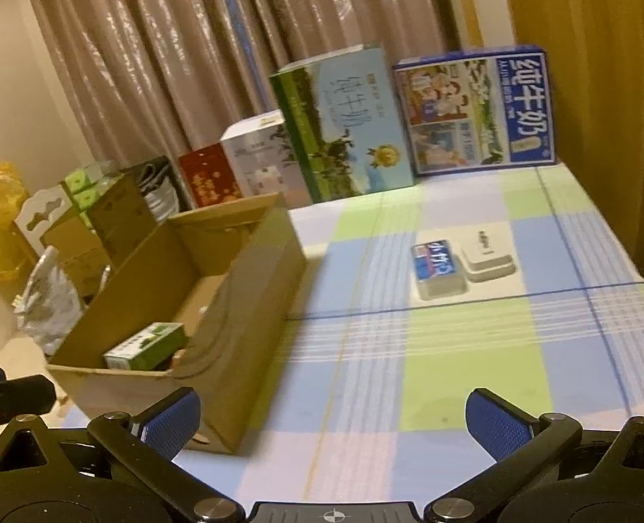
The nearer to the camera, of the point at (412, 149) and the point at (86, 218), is the point at (412, 149).
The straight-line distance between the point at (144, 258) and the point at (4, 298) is one hundred forty-four centimetres.
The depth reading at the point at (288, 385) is forty-five centimetres.
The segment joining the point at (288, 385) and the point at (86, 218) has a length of one hundred thirteen centimetres.
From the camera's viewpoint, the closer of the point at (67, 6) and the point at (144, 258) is the point at (144, 258).
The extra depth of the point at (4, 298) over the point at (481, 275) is ninety-three centimetres.
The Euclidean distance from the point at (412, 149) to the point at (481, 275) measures thirty-six centimetres.
